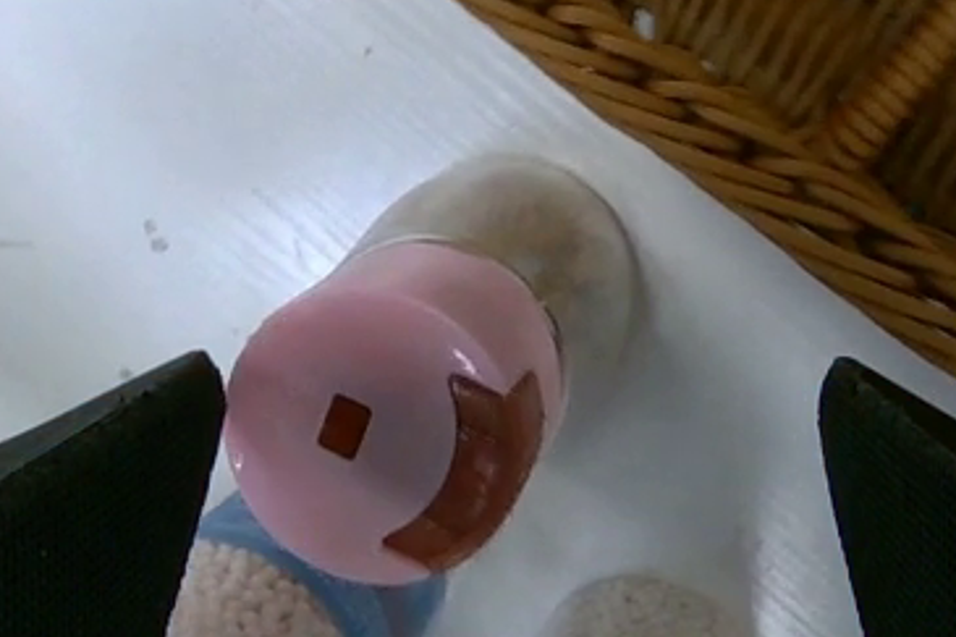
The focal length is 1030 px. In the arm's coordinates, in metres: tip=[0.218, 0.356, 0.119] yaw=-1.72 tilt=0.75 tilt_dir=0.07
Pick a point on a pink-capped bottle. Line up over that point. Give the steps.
Pink-capped bottle: pixel (396, 399)
Going straight down, the gripper lands at: (529, 365)
Gap right in the picture ≈ -0.017 m
Gap up in the picture ≈ -0.004 m
Picture right, in the arm's axes = (cos(yaw), sin(yaw)) = (cos(-1.72), sin(-1.72)) = (-0.149, -0.989)
Picture up, in the arm's axes = (-sin(yaw), cos(yaw)) = (0.989, -0.149)
Move = gap right · picture right + gap up · picture up = -0.017 · (-0.149, -0.989) + (-0.004) · (0.989, -0.149) = (-0.001, 0.017) m
Target = tip + move = (0.218, 0.356) + (-0.001, 0.017) = (0.217, 0.373) m
Length of the move = √((-0.001)² + 0.017²) = 0.017 m
Lined up before moving (within 0.02 m)? 0.017 < 0.02, so yes
